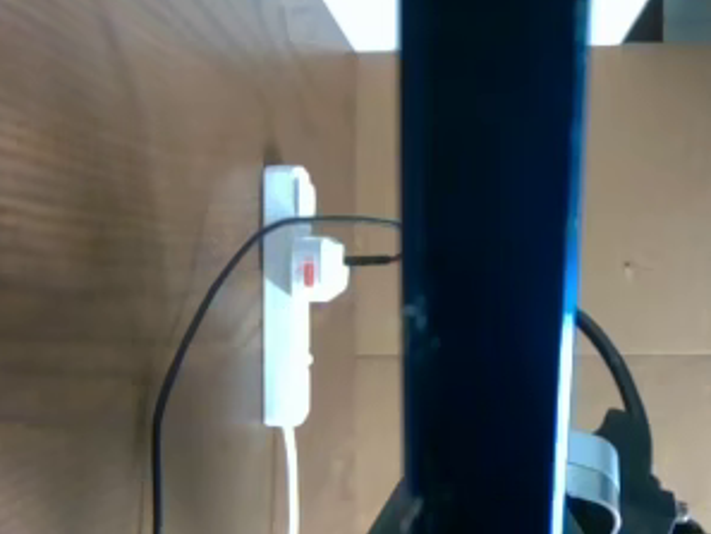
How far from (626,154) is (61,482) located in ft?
2.637

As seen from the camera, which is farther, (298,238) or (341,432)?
(341,432)

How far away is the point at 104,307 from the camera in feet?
1.251

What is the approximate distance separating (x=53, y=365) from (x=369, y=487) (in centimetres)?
77.7

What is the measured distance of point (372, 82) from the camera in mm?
1066

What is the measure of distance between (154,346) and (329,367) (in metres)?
0.468

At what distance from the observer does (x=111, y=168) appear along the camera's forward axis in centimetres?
38.8

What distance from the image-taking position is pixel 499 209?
2.03 inches

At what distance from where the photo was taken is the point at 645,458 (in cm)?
19.4

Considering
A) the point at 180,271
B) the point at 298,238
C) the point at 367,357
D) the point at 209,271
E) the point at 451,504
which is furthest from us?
the point at 367,357

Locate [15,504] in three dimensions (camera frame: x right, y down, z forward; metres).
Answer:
(-0.124, 0.088, 0.315)

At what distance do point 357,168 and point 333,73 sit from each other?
180 mm

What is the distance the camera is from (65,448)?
35.0cm

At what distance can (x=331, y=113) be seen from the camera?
89.2 centimetres

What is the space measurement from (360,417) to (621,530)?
89.6cm

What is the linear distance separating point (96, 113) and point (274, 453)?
0.373 meters

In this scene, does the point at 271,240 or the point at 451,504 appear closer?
the point at 451,504

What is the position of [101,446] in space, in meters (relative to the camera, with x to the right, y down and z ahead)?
(-0.113, 0.082, 0.380)

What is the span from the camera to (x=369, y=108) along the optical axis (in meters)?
1.063

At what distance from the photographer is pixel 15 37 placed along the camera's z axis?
1.021 ft

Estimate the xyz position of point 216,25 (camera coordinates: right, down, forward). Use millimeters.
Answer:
(-89, -159, 527)

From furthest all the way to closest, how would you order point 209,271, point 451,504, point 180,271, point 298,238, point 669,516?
point 298,238
point 209,271
point 180,271
point 669,516
point 451,504

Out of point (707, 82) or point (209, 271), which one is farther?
point (707, 82)
